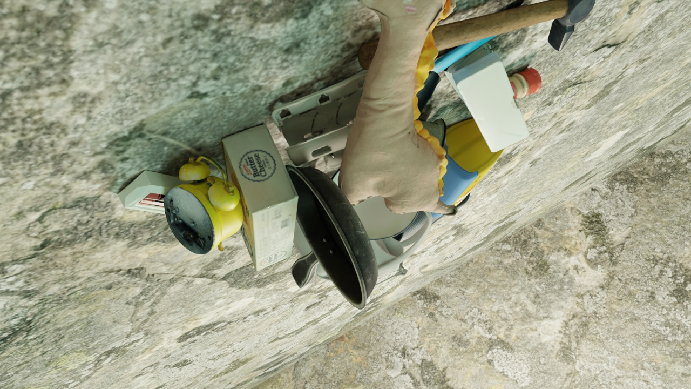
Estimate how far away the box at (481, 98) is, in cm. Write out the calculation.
Opposite edges: (467, 55), (518, 141)
True size: about 14.8 cm
Size in pixels = sqrt((518 - 467)^2 + (141 - 55)^2) = 100 px
Focal length: about 500 px
Distance from the camera = focal length * true size / size in pixels = 500 * 14.8 / 100 = 74.0 cm
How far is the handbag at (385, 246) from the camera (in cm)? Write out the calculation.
Opposite edges: (295, 280), (430, 213)
True size: about 23.0 cm
Size in pixels = sqrt((430 - 295)^2 + (280 - 213)^2) = 151 px
Distance from the camera = focal length * true size / size in pixels = 500 * 23.0 / 151 = 76.2 cm
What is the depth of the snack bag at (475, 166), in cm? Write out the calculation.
Opposite edges: (462, 120), (462, 203)
True size: about 15.5 cm
Size in pixels = 203 - 120 = 83 px
Distance from the camera = focal length * true size / size in pixels = 500 * 15.5 / 83 = 93.4 cm
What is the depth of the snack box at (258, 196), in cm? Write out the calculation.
Opposite edges: (248, 128), (282, 260)
True size: about 17.6 cm
Size in pixels = sqrt((282 - 248)^2 + (260 - 128)^2) = 136 px
Distance from the camera = focal length * true size / size in pixels = 500 * 17.6 / 136 = 64.7 cm
